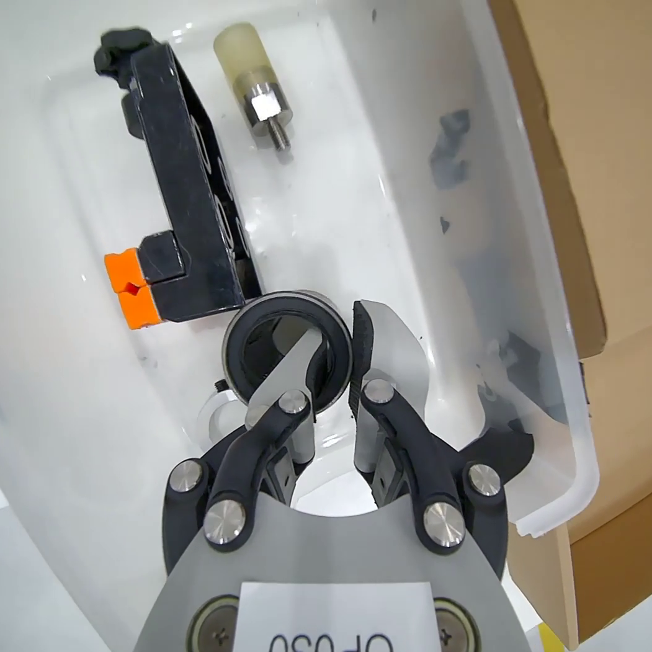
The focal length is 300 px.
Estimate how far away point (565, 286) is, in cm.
10.4
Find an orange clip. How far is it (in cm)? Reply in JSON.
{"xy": [181, 205], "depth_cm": 11.4}
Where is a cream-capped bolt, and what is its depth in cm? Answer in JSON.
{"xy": [253, 80], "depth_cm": 15.0}
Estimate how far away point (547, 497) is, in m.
0.123
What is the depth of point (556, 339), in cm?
11.8
